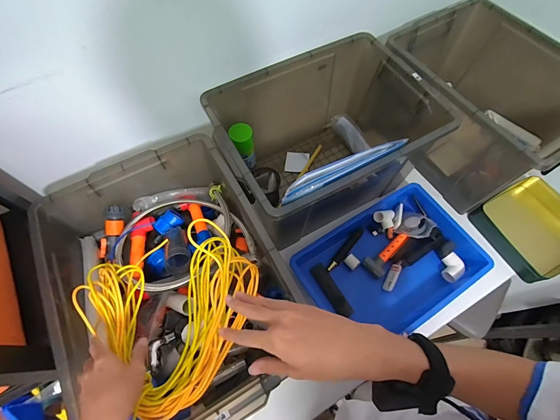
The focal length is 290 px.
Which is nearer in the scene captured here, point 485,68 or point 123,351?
point 123,351

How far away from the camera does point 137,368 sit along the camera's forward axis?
374 mm

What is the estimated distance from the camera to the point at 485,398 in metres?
0.323

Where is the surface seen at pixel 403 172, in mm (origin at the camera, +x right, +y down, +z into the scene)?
(390, -118, 913)

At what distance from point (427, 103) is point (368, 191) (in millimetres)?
276

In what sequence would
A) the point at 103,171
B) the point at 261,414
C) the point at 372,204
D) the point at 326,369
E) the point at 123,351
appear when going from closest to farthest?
the point at 326,369 < the point at 123,351 < the point at 103,171 < the point at 261,414 < the point at 372,204

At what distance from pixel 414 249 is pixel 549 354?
845 mm

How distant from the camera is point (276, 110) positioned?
81.6 cm

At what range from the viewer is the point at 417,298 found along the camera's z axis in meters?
0.756

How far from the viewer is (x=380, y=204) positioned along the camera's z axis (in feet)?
2.847

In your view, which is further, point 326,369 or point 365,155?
point 365,155

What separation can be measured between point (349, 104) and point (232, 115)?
1.328ft

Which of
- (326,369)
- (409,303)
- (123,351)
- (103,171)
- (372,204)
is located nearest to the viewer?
(326,369)

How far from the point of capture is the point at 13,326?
1.512 feet

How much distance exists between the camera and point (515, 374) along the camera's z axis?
1.026ft

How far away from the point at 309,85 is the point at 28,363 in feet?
2.691

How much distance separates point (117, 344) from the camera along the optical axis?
0.435 meters

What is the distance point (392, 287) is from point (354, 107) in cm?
56.3

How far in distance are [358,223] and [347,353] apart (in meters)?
0.570

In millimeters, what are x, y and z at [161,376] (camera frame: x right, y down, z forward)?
(-196, 276, 480)

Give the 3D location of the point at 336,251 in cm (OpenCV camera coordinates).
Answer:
(15.2, 11.1, 78.5)

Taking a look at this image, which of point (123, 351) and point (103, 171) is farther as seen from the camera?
point (103, 171)

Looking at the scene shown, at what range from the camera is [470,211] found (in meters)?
0.839
